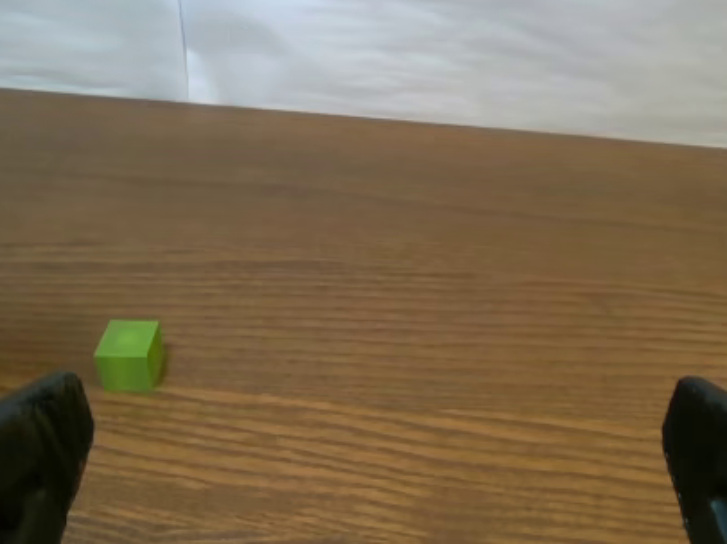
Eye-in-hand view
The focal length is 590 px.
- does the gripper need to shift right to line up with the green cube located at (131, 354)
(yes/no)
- No.
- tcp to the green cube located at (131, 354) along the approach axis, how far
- The remaining forward travel before the fingers are even with the green cube located at (131, 354) is 16 cm.
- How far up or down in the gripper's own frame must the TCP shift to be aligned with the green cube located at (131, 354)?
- The TCP, moving up or down in the gripper's frame to center on the green cube located at (131, 354), needs to go 13 cm down.
